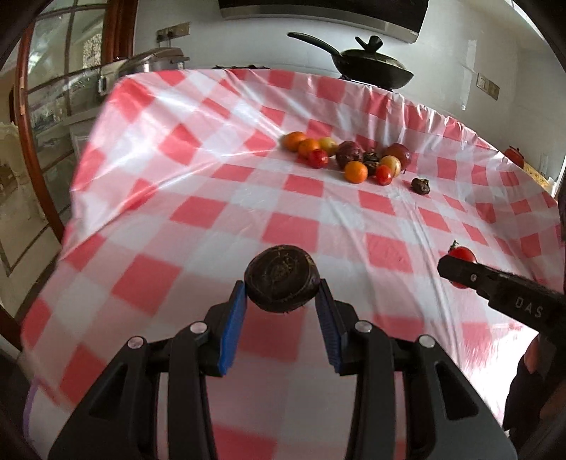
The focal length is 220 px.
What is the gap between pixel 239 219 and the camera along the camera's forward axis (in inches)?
9.63

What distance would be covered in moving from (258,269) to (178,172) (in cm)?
25.0

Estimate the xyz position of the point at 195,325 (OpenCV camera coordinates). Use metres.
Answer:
(-0.035, 0.038, 0.078)

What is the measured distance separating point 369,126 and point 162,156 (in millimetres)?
423

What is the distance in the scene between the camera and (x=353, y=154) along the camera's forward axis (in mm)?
362

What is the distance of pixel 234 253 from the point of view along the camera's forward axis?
0.205 meters

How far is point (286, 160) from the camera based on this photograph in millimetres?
395

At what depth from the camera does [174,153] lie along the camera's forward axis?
28.3 centimetres

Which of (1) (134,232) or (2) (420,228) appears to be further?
(2) (420,228)

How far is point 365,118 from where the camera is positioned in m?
0.414

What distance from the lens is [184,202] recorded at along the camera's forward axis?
0.857ft

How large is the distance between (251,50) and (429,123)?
0.920 metres

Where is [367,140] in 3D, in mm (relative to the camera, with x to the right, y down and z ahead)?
(198, -213, 447)

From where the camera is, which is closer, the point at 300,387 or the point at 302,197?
the point at 300,387

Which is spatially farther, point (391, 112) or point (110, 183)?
point (391, 112)

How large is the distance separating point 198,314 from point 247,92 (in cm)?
47.3

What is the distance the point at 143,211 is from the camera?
0.239 meters

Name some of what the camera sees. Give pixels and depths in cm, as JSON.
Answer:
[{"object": "red-and-white checked plastic tablecloth", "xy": [219, 184], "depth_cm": 30.3}]
